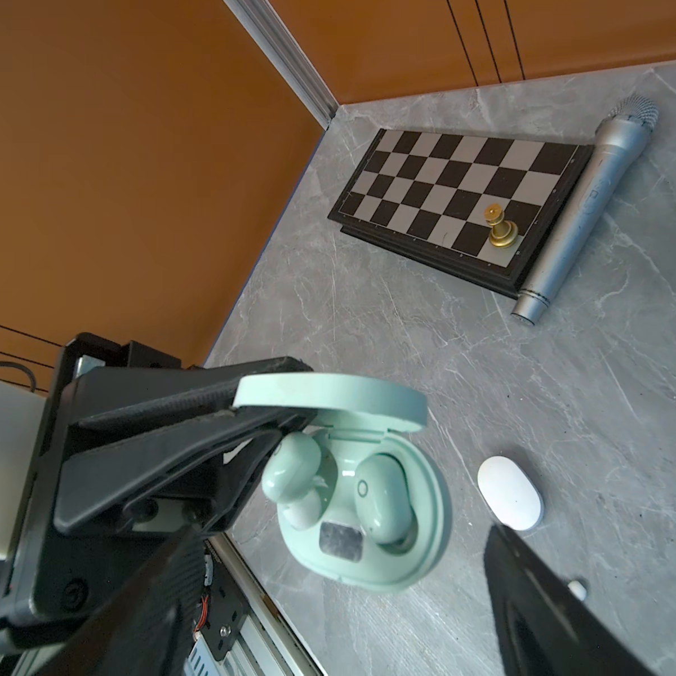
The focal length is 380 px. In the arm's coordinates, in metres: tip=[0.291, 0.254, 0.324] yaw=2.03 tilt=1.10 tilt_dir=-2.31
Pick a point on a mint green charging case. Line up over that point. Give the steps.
Mint green charging case: at (370, 543)
Spot straight below the gripper: (369, 544)
Error right in the image ~ 0.000 m
Error up in the image ~ 0.000 m
Image right, in the arm's axes = (cos(yaw), sin(yaw)) = (cos(2.03), sin(2.03)) = (-0.443, 0.896)
Image up, in the arm's axes = (-sin(yaw), cos(yaw)) = (-0.896, -0.443)
Move = error right * image right + error up * image up = 0.000 * (-0.443, 0.896) + 0.000 * (-0.896, -0.443) = (0.000, 0.000) m
Goal = tip + move = (0.291, 0.254) + (0.000, 0.000) = (0.291, 0.254) m
Distance to move = sqrt(0.000**2 + 0.000**2) = 0.000 m
Lined up before the move (within 0.02 m)? 0.000 < 0.02, so yes
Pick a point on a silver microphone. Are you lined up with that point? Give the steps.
Silver microphone: at (574, 216)
Spot straight below the gripper: (369, 544)
Error right in the image ~ 0.095 m
Error up in the image ~ 0.267 m
Image right, in the arm's axes = (cos(yaw), sin(yaw)) = (cos(2.03), sin(2.03)) = (-0.443, 0.896)
Image up, in the arm's axes = (-sin(yaw), cos(yaw)) = (-0.896, -0.443)
Move = error right * image right + error up * image up = 0.095 * (-0.443, 0.896) + 0.267 * (-0.896, -0.443) = (-0.281, -0.033) m
Goal = tip + move = (0.291, 0.254) + (-0.281, -0.033) = (0.010, 0.221) m
Distance to move = sqrt((-0.281)**2 + (-0.033)**2) = 0.283 m
Lined up (within 0.02 m)? 0.283 >= 0.02, so no
